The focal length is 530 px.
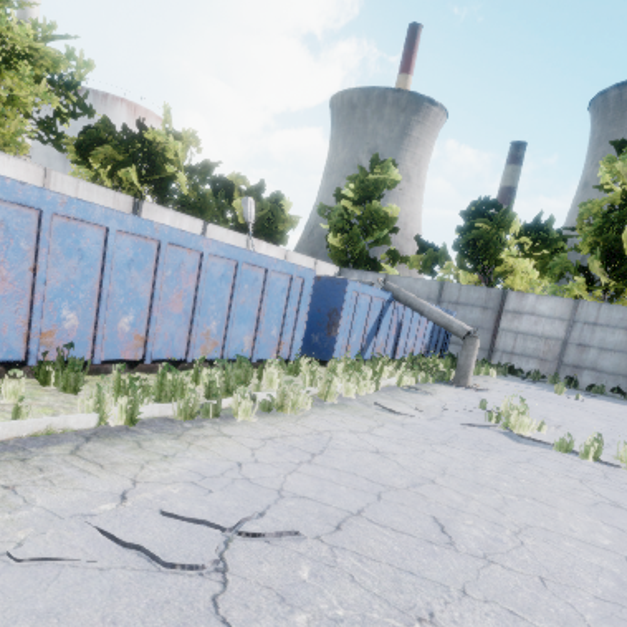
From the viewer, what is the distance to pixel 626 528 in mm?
5078

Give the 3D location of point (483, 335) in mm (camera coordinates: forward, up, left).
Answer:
(25990, -1181, -7942)

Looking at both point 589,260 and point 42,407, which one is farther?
point 589,260

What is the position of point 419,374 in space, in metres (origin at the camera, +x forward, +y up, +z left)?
(14.74, -1.75, -2.85)

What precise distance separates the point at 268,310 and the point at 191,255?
8.80 ft

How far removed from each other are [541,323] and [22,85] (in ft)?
71.7

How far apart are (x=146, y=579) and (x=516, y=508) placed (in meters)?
3.78

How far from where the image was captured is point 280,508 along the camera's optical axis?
3.84 m

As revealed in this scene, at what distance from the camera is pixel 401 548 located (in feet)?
11.7

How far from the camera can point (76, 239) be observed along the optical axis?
6.66 meters

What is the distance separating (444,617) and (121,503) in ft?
7.03

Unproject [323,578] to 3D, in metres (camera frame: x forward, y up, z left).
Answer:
(2.93, -1.55, -0.06)

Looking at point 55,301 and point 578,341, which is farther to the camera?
point 578,341

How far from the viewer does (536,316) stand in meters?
25.1

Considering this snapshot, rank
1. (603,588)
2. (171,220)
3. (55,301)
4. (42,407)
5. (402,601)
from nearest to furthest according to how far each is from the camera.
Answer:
(402,601) → (603,588) → (42,407) → (55,301) → (171,220)

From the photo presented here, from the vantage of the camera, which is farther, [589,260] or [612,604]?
[589,260]

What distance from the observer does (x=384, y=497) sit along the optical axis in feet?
15.0

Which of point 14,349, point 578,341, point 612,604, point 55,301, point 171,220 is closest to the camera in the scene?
point 612,604

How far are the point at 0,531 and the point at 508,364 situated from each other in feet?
82.6

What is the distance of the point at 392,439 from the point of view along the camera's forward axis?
274 inches

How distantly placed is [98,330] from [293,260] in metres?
18.4

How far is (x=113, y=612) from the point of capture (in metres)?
2.20

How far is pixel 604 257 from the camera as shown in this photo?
79.4 ft
